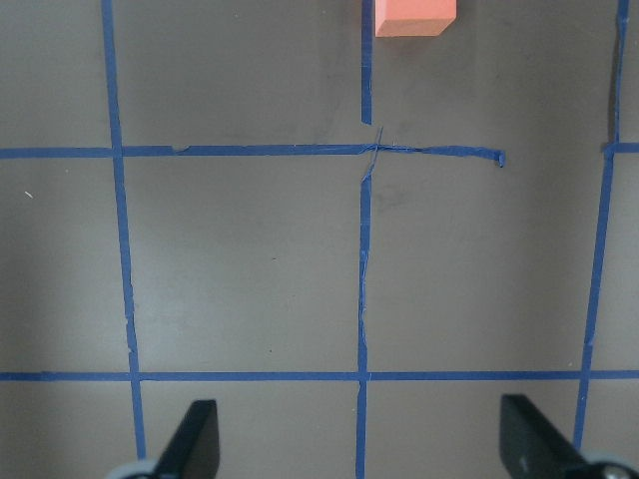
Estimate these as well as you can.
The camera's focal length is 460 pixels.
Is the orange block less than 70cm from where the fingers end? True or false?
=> true
